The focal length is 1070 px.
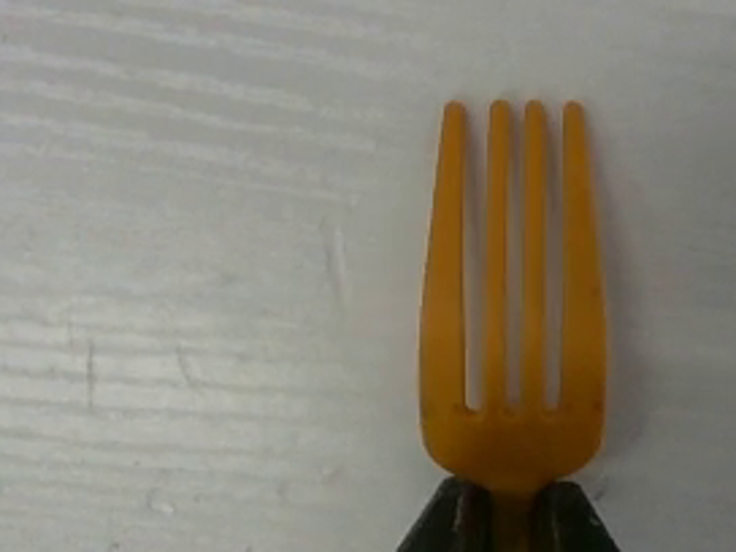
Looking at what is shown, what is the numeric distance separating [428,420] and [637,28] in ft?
0.180

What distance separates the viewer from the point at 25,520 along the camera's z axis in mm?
157

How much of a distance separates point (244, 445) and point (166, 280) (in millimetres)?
25

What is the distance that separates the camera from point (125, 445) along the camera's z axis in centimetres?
15.1

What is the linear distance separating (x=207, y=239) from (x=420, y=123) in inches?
1.23

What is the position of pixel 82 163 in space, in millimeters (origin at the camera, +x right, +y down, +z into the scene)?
(-35, -14, 139)

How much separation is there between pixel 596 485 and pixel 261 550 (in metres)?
0.049

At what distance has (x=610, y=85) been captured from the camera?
0.128 m

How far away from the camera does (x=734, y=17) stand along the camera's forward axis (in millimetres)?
123

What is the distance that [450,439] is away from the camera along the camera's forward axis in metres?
0.137

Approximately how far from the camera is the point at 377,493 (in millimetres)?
149

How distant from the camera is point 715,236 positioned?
132 millimetres

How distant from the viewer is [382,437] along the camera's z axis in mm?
146

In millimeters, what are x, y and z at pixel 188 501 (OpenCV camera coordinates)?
(-25, 32, 153)

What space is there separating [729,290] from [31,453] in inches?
3.85

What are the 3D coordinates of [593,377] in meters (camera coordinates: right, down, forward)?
(0.029, 0.013, 0.133)

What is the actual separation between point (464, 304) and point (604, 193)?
0.074 ft

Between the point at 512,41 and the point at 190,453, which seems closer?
the point at 512,41

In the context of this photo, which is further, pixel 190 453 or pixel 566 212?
pixel 190 453

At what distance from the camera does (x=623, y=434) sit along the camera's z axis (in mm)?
142
